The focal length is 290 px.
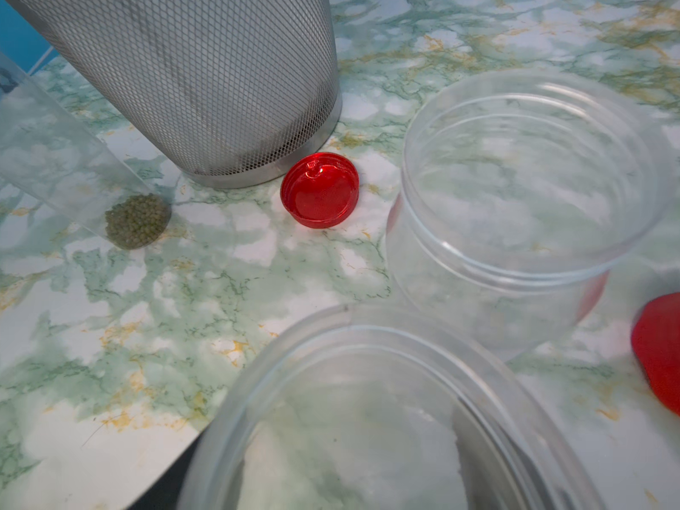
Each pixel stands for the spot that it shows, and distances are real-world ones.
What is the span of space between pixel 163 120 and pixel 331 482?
0.810 ft

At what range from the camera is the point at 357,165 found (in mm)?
256

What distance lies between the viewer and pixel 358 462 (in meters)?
0.156

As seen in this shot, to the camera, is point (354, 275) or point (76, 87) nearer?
point (354, 275)

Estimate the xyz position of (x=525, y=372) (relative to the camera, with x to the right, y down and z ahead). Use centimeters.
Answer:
(10.6, 6.3, 16.4)

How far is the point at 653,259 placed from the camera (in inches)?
7.02

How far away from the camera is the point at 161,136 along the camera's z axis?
22.4 cm

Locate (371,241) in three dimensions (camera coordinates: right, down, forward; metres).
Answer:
(0.025, -0.010, 0.219)

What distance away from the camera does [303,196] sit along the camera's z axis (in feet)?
0.804

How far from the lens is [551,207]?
0.677ft

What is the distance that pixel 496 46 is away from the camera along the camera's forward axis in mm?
301

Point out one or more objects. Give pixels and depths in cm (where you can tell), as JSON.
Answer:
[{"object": "mesh bucket", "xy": [206, 80]}, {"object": "slim jar", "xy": [51, 145], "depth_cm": 18.0}]

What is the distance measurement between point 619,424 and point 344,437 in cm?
14.4

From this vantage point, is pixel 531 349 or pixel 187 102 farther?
pixel 187 102

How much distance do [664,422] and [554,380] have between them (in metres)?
0.050

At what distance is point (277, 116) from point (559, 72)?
0.888 feet

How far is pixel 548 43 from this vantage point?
29.0cm

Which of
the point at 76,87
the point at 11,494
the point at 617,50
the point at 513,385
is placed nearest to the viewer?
the point at 513,385
